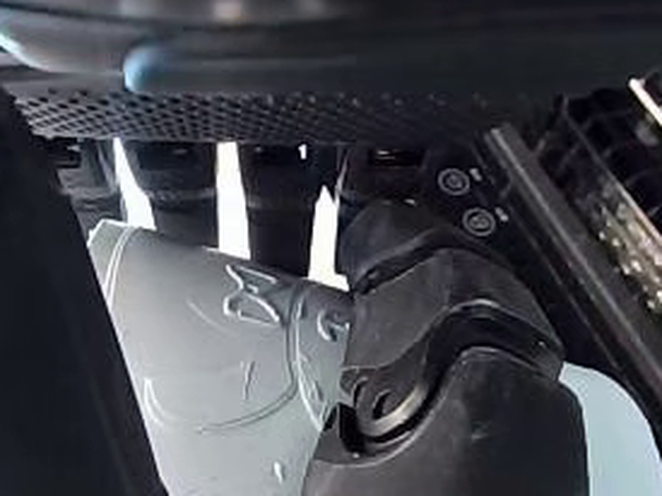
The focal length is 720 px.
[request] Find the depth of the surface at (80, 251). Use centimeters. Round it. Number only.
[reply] 6
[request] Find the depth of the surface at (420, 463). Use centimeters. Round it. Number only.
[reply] 8
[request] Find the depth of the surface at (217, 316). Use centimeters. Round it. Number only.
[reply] 12
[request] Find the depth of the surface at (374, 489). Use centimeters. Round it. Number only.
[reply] 8
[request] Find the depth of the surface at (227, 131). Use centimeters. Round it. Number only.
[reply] 8
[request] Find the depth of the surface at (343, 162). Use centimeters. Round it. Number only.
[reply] 13
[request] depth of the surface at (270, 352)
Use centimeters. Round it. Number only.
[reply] 11
